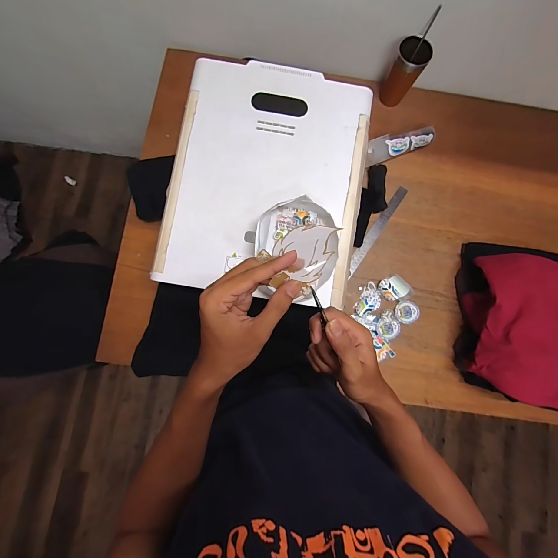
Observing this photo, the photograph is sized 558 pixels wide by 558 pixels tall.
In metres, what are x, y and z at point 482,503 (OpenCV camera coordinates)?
(1.057, 1.170, 1.439)

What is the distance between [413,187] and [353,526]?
78.2 centimetres

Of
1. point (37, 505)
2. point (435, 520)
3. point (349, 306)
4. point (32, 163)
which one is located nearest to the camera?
point (435, 520)

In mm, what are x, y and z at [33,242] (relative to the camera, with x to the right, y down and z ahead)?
(-1363, -204, 1534)

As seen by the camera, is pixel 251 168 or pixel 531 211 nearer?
pixel 251 168

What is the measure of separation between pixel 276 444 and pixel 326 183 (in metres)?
0.49

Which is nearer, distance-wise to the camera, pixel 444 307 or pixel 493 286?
pixel 493 286

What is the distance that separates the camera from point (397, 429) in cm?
34.2

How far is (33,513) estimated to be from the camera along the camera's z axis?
1340 mm

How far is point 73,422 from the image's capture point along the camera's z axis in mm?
1390

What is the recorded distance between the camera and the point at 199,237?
0.57 m

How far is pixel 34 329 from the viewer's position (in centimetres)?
115.5

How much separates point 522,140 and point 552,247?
1.030 ft

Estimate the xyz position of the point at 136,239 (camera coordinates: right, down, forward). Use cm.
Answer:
(-37.3, -10.4, 72.2)

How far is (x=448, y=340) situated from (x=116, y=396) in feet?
5.01

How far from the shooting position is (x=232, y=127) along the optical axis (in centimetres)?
59.7

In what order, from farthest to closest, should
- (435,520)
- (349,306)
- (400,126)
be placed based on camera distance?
(400,126), (349,306), (435,520)

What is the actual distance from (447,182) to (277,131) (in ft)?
1.68

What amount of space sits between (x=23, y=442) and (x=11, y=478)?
21.7cm

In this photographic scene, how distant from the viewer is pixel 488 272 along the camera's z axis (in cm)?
64.7

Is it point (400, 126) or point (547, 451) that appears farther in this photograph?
point (547, 451)

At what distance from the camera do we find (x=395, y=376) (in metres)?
0.72

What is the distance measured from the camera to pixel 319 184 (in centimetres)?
58.9
